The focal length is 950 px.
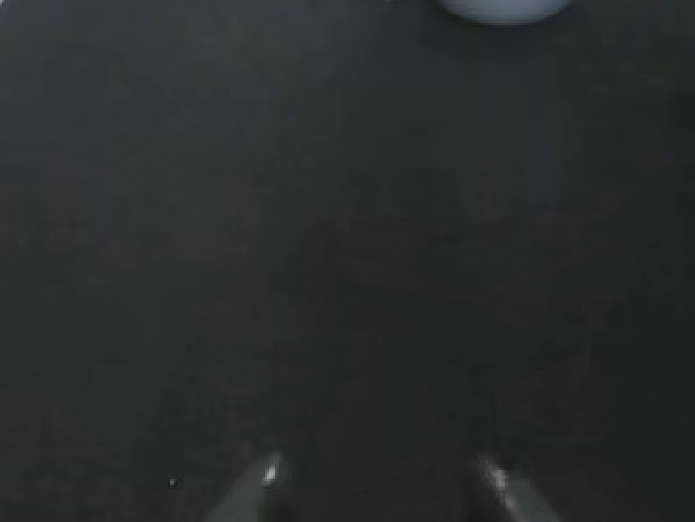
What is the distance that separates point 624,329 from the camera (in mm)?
358

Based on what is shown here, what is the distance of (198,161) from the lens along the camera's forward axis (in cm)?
43.0

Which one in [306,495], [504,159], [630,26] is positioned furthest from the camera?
[630,26]

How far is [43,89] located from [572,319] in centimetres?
27.9

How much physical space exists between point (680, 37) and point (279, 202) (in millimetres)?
228

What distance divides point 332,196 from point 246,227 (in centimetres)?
4.0

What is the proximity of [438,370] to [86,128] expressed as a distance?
211 mm

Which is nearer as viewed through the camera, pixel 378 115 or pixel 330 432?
pixel 330 432

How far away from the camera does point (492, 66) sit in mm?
473

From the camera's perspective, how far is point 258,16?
1.660ft

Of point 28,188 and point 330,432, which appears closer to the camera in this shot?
point 330,432

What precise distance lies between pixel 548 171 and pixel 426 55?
0.10m

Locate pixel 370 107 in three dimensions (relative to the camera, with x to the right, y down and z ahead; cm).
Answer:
(1.1, -7.3, 45.3)

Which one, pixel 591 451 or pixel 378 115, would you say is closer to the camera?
pixel 591 451

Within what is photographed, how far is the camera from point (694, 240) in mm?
388

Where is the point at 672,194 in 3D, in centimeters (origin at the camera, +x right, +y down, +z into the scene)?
(13.9, -2.8, 40.7)

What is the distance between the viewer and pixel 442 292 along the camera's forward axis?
0.37m

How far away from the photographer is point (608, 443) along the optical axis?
325mm

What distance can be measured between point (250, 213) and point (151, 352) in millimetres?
80

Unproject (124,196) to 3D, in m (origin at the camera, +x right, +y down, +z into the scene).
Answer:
(-0.097, -0.028, 0.416)

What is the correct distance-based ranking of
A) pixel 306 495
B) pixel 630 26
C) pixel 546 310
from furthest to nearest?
pixel 630 26 → pixel 546 310 → pixel 306 495

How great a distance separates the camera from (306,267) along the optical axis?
1.263 feet

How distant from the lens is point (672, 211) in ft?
1.31
